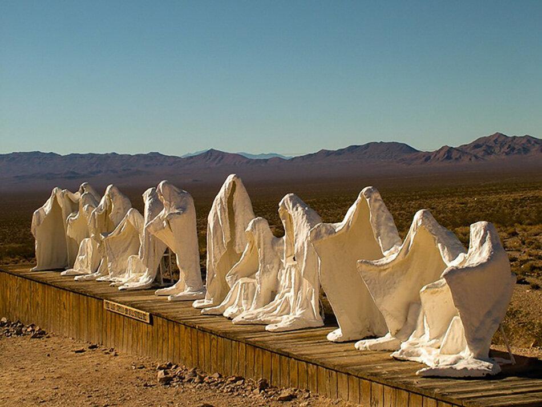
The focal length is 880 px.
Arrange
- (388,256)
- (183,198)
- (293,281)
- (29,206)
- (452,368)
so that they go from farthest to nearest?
1. (29,206)
2. (183,198)
3. (293,281)
4. (388,256)
5. (452,368)

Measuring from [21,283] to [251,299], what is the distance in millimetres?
6335

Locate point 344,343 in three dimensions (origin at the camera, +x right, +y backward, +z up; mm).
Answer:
(785, -9375, -1503)

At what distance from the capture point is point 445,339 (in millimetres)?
8133

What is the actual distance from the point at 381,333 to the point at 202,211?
4276 centimetres

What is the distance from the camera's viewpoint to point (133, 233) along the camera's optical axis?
1478 centimetres

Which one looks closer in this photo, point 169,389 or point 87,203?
point 169,389

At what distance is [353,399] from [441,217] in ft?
95.8

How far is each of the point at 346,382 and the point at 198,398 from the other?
6.74 feet

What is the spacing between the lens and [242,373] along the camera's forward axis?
9.80 m

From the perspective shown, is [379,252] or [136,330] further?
[136,330]

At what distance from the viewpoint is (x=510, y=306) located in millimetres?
14570

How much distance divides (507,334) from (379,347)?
295cm

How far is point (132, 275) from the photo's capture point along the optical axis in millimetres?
14281

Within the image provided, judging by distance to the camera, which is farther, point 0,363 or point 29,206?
point 29,206

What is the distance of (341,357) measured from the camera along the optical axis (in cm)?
873

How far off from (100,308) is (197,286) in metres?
1.56

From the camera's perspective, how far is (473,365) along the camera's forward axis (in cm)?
768

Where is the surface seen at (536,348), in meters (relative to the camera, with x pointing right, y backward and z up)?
(3.09, -10.20, -1.69)

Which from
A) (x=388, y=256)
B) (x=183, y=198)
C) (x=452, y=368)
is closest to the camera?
(x=452, y=368)

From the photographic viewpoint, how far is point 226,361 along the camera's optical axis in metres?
10.1

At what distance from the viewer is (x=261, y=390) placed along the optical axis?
365 inches

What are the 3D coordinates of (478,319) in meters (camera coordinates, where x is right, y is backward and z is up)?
(1.84, -7.77, -1.03)
